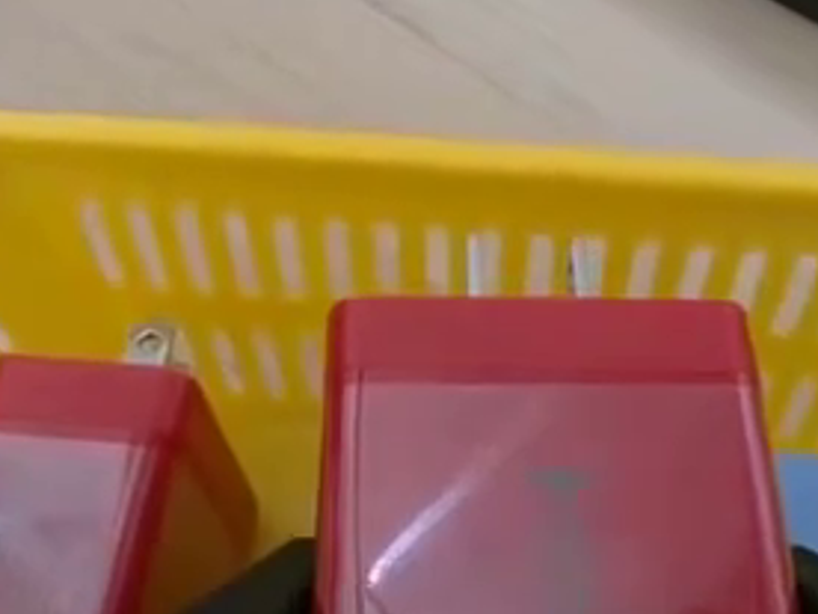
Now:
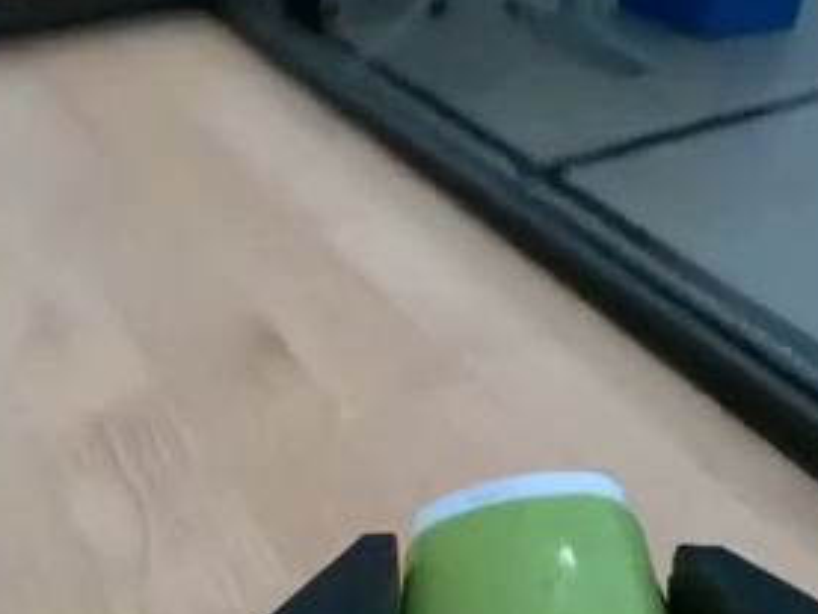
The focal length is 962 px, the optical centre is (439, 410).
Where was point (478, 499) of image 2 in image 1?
moved
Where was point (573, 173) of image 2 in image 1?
out of view
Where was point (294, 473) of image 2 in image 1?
out of view
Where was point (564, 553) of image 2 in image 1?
moved
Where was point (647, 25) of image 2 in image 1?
out of view
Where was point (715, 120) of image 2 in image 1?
out of view
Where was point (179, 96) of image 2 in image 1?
out of view
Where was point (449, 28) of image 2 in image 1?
out of view
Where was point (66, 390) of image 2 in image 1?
out of view
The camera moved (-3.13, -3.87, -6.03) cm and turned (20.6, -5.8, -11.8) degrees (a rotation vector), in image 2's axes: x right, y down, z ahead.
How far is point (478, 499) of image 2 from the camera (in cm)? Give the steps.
Same point in image 1: it moved, so can't triangulate
Depth ≈ 10.4 cm
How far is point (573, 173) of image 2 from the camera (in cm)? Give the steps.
Same point in image 1: out of view, so can't triangulate
Depth ≈ 239.9 cm
